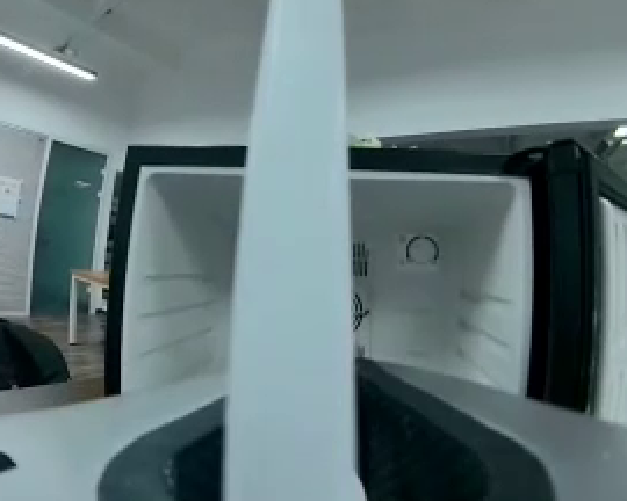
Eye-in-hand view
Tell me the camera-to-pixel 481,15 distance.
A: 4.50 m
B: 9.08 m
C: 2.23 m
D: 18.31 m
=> C
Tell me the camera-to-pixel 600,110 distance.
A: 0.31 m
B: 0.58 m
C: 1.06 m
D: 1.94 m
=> D
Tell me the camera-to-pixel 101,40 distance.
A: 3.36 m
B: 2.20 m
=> A
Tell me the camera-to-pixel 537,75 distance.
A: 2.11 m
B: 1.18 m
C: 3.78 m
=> A
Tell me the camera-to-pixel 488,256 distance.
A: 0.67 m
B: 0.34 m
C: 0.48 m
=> B
